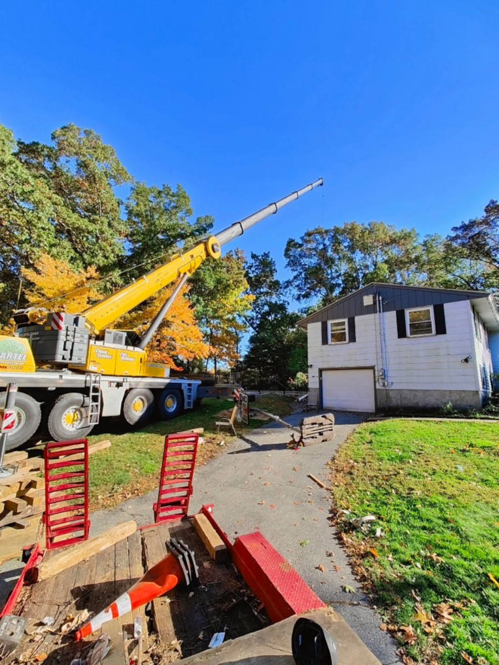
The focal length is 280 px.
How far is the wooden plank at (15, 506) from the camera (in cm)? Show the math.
Opposite edges: (4, 505), (27, 505)
Real size: about 31.4 cm
Size in pixels = 27 - 4 = 23 px
Depth = focal length * real size / size in pixels = 280 * 31.4 / 23 = 382.3 cm
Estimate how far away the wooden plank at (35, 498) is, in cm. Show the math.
Opposite edges: (22, 497), (44, 497)
Real size: about 31.5 cm
Size in pixels = 44 - 22 = 22 px
Depth = focal length * real size / size in pixels = 280 * 31.5 / 22 = 400.9 cm
